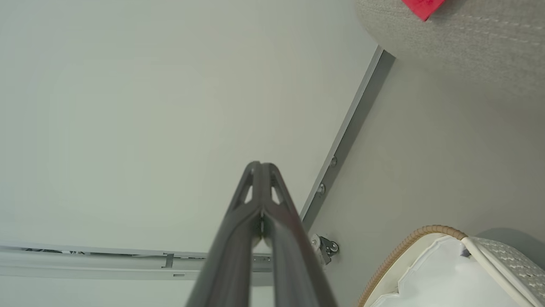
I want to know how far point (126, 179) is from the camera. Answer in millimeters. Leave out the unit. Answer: 666
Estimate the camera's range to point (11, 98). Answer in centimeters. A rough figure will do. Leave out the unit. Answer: 49
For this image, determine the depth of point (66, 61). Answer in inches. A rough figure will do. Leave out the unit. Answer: 19
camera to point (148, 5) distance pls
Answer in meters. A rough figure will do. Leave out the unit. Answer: 0.48
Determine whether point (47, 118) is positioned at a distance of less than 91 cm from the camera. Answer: Yes
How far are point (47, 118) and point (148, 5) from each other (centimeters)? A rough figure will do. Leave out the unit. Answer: 34
